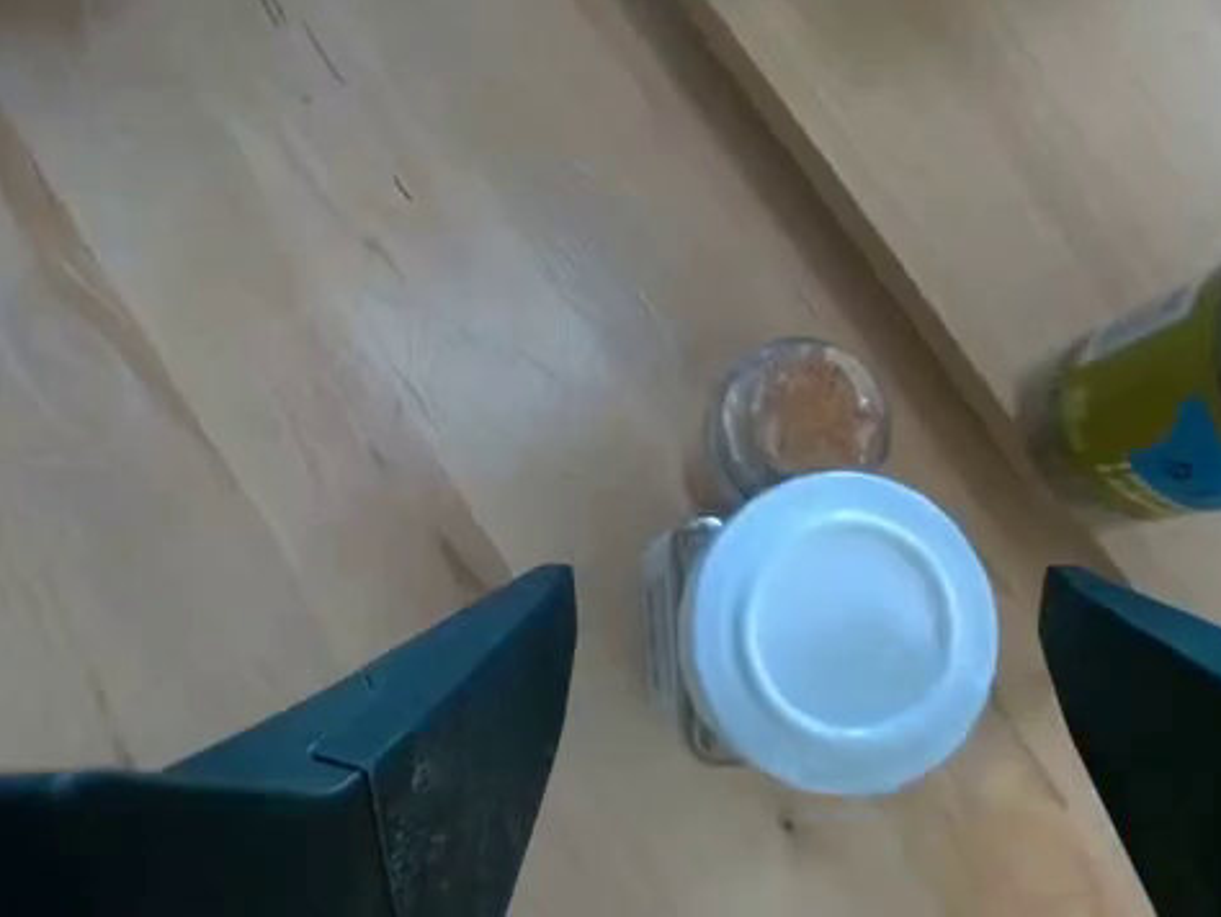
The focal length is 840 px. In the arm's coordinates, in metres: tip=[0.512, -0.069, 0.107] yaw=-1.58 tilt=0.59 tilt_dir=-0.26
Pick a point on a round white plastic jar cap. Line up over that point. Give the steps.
Round white plastic jar cap: pixel (841, 622)
Going straight down, the gripper lands at: (805, 598)
Error right in the picture: about 0.005 m
Error up in the picture: about -0.003 m
Picture right, in the arm's axes = (cos(yaw), sin(yaw)) = (cos(-1.58), sin(-1.58)) = (-0.009, -1.000)
Picture up, in the arm's axes = (-sin(yaw), cos(yaw)) = (1.000, -0.009)
Move = error right * picture right + error up * picture up = 0.005 * (-0.009, -1.000) + (-0.003) * (1.000, -0.009) = (-0.003, -0.005) m
Target = tip + move = (0.512, -0.069) + (-0.003, -0.005) = (0.509, -0.074) m
Distance to move = sqrt((-0.003)^2 + (-0.005)^2) = 0.006 m
Lined up to begin with (within 0.02 m)? 0.006 < 0.02, so yes
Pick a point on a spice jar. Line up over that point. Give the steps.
Spice jar: pixel (797, 423)
Going straight down, the gripper lands at: (805, 598)
Error right in the picture: about 0.011 m
Error up in the picture: about 0.037 m
Picture right, in the arm's axes = (cos(yaw), sin(yaw)) = (cos(-1.58), sin(-1.58)) = (-0.009, -1.000)
Picture up, in the arm's axes = (-sin(yaw), cos(yaw)) = (1.000, -0.009)
Move = error right * picture right + error up * picture up = 0.011 * (-0.009, -1.000) + 0.037 * (1.000, -0.009) = (0.037, -0.011) m
Target = tip + move = (0.512, -0.069) + (0.037, -0.011) = (0.549, -0.080) m
Distance to move = sqrt(0.037^2 + (-0.011)^2) = 0.039 m
Lined up to begin with (within 0.02 m)? 0.039 >= 0.02, so no
